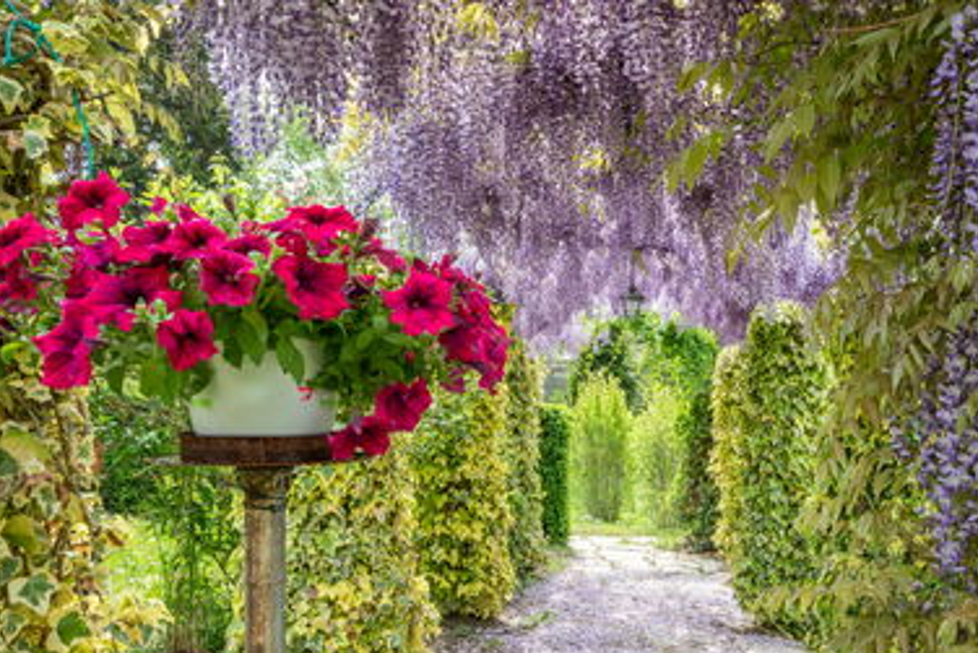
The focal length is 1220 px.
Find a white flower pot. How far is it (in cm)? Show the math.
Position in the image: (261, 399)
Edge pixels: (188, 407), (331, 396)
Span in the image = √((331 - 188)² + (407 - 396)²) = 143 px
True span ≈ 25.0 cm
Depth = focal length × true span / span in the image = 1220 × 25.0 / 143 = 213.3 cm
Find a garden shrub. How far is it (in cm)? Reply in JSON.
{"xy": [344, 602], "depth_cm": 405.8}
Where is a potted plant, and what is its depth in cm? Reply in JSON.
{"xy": [191, 581], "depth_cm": 450.8}
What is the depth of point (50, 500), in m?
2.466
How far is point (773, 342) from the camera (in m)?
5.860
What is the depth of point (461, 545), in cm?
582.3
